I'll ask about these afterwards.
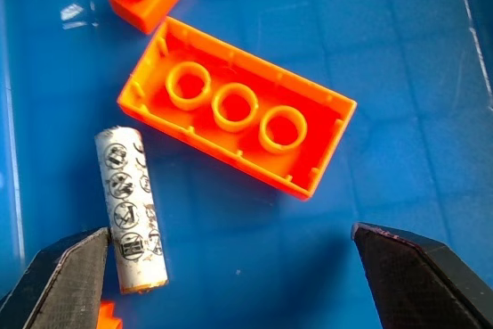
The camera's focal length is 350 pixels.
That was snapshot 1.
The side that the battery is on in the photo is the left.
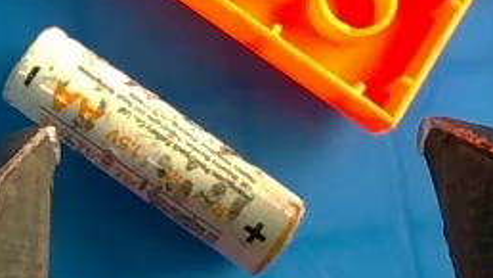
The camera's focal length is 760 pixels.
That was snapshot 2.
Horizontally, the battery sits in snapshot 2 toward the left.
